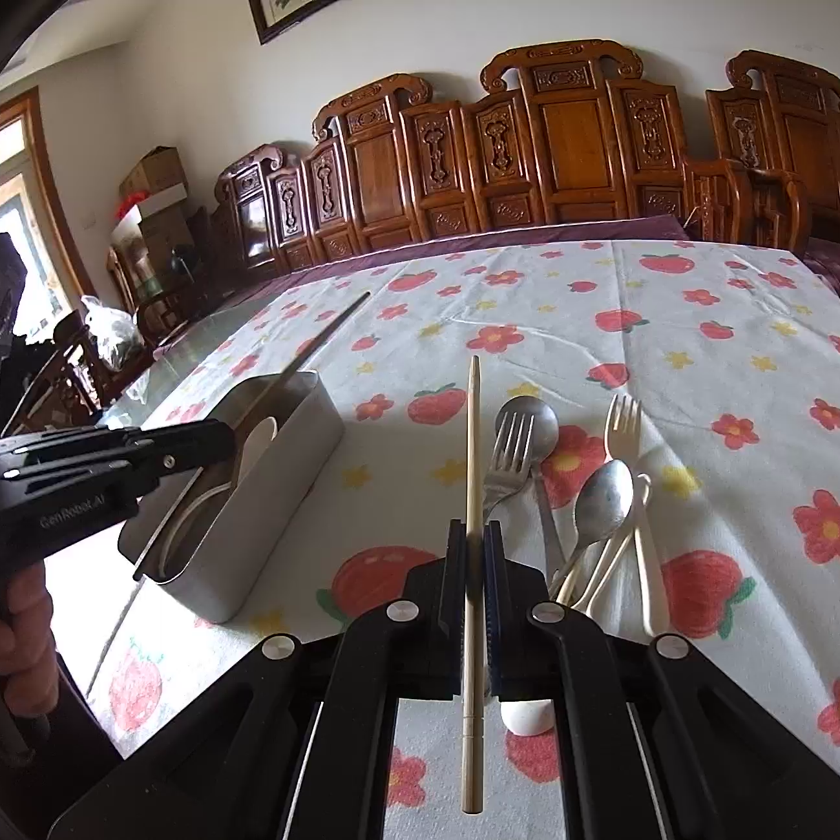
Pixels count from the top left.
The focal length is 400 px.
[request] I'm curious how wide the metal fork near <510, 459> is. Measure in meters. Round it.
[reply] 0.03 meters
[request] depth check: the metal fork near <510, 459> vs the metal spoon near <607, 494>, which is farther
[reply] the metal fork
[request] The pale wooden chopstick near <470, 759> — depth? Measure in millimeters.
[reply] 76 millimeters
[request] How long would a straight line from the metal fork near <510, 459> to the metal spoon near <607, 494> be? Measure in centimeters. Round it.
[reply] 8 centimeters
